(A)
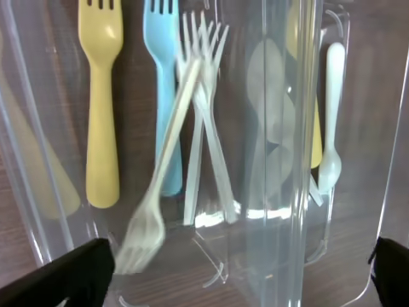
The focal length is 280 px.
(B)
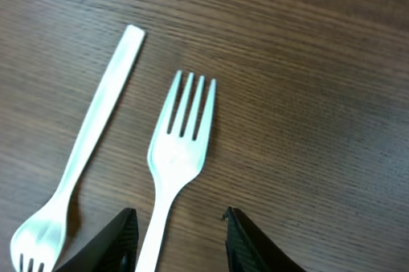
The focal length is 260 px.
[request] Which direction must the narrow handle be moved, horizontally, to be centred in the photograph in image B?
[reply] right
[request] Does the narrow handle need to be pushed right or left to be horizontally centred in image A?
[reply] right
